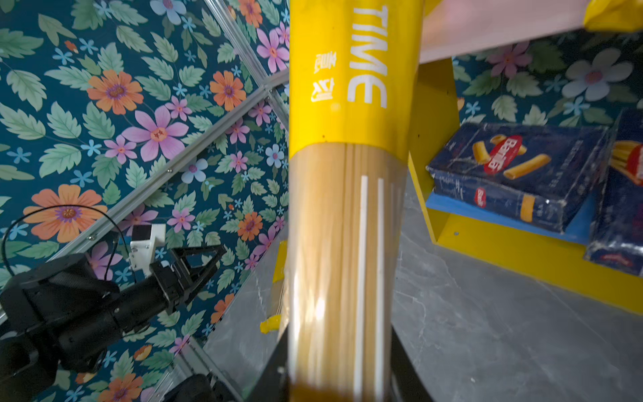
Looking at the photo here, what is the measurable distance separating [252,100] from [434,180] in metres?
0.67

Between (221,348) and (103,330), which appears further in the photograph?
(221,348)

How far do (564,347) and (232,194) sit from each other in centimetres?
86.9

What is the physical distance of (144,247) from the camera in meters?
0.37

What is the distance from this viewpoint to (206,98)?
706mm

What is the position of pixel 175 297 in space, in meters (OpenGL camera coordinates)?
(-0.240, -0.146, -0.336)

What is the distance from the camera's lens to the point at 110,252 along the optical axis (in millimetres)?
564

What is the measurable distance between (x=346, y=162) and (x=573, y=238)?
0.39 meters

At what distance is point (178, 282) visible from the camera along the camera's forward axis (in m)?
0.34

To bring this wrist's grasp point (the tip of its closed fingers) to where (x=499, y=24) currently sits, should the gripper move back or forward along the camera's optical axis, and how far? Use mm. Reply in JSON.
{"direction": "forward", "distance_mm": 121}

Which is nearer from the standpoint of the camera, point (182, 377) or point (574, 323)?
point (574, 323)

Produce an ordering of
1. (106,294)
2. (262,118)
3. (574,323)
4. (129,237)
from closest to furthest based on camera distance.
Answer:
(106,294) < (574,323) < (129,237) < (262,118)

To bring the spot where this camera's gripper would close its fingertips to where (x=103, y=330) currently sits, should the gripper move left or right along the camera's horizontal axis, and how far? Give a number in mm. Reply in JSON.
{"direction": "left", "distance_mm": 307}

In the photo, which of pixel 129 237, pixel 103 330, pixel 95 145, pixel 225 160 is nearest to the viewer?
pixel 103 330

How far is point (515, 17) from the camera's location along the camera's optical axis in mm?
209

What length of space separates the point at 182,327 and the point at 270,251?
12.86 inches

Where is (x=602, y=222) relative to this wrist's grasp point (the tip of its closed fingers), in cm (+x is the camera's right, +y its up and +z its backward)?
(31.4, 1.8, -17.0)

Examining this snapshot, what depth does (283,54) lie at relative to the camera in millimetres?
719

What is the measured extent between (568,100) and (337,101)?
2.074 ft

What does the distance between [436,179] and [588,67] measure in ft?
1.17

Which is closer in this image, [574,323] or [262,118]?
[574,323]

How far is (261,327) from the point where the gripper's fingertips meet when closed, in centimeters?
59.4

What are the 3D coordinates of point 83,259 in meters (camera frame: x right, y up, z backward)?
(-0.330, -0.081, -0.294)

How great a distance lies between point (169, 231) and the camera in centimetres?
65.8

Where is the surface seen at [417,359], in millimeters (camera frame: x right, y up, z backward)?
(147, -284, -412)

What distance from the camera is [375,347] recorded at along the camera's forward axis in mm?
61

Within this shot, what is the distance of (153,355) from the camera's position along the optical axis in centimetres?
63.9
